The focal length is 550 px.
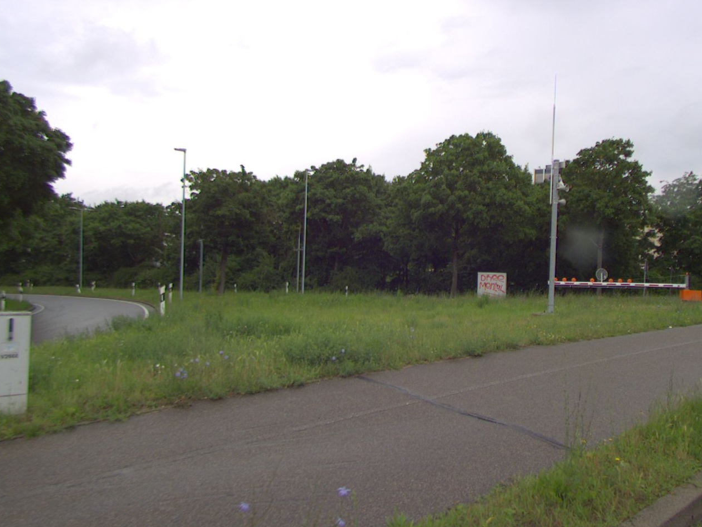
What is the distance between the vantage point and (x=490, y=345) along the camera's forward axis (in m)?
9.06

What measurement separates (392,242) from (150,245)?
122 ft

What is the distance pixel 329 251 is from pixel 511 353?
4121 centimetres

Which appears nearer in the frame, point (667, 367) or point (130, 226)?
point (667, 367)

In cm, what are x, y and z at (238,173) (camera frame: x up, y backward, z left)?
(577, -3741, 749)

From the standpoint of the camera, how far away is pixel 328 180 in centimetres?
4847

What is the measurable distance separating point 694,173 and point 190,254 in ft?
177

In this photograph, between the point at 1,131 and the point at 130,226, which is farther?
the point at 130,226

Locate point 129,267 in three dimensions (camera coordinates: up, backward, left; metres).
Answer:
(-0.55, -79.38, 31.26)

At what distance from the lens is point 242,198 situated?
34.8 m

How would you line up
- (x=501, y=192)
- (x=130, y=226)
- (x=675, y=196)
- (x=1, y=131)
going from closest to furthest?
(x=1, y=131), (x=501, y=192), (x=675, y=196), (x=130, y=226)

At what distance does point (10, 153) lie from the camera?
23965mm

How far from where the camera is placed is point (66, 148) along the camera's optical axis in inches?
1126

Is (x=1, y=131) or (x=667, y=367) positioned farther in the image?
(x=1, y=131)

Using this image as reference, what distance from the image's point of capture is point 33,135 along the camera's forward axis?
25.6 m

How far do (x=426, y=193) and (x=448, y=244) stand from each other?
19.4ft

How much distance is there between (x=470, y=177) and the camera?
39.9m

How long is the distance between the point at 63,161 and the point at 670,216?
44.0 m

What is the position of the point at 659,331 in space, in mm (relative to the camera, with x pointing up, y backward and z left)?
(-1528, -12518, -7195)

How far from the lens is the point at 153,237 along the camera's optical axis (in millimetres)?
78187

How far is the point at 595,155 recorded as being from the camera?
1691 inches

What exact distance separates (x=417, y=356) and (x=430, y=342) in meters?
1.38

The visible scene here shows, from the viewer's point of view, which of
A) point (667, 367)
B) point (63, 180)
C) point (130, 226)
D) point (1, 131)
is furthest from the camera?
point (130, 226)
